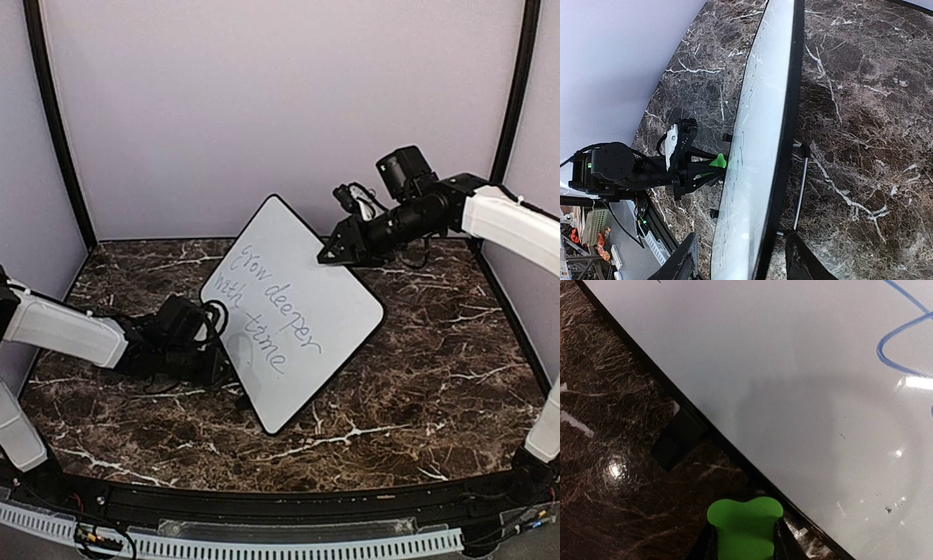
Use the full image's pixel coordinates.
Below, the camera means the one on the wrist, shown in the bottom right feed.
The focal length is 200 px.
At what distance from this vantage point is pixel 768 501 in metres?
0.086

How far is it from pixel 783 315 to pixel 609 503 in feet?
0.550

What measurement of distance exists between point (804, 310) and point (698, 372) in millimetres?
102

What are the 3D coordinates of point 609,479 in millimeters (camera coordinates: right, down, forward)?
(-72, 32, 90)

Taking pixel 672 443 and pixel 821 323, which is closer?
pixel 672 443

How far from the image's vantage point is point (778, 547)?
7.2cm

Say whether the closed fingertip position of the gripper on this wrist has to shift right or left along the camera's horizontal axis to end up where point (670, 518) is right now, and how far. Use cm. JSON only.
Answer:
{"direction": "left", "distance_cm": 4.1}

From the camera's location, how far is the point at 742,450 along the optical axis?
111 millimetres

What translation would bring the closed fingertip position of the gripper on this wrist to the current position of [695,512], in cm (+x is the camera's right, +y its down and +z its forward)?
(-2.7, -0.5, 0.6)

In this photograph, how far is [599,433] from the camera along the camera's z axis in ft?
0.305

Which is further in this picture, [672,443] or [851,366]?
[851,366]

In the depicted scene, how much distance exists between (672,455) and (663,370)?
49 mm

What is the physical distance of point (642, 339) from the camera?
0.108 metres

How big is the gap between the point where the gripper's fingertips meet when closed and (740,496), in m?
0.018

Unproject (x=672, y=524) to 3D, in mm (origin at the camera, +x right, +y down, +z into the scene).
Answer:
(-37, 56, 94)

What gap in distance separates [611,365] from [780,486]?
0.410 ft

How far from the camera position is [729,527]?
0.082m

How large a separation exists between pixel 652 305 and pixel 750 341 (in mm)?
74

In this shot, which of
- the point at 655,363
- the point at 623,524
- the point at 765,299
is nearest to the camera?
the point at 623,524

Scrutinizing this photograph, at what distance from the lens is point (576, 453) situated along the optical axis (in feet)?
0.285

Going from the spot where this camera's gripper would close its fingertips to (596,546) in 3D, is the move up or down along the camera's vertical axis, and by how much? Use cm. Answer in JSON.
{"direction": "down", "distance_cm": 1.9}

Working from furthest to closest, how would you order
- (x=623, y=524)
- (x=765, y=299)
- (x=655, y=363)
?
1. (x=765, y=299)
2. (x=655, y=363)
3. (x=623, y=524)

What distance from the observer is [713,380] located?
4.49 inches

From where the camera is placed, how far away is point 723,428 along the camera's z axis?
0.110 m

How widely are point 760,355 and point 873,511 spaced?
0.146 meters

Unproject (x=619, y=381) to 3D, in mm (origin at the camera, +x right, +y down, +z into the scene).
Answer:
(-71, -23, 101)
